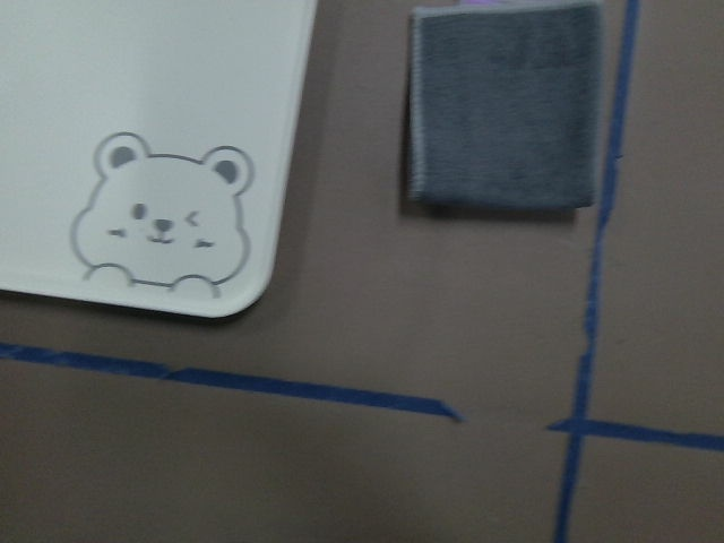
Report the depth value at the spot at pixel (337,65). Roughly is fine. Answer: The camera is 0.35 m from the spot at pixel (337,65).
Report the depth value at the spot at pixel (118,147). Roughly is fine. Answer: The camera is 0.34 m from the spot at pixel (118,147).
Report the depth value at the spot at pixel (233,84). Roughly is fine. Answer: The camera is 0.35 m from the spot at pixel (233,84).
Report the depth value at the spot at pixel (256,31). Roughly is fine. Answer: The camera is 0.35 m from the spot at pixel (256,31).
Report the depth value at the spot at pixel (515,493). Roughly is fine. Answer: The camera is 0.34 m from the spot at pixel (515,493).
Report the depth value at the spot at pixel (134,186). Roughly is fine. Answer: The camera is 0.34 m from the spot at pixel (134,186).
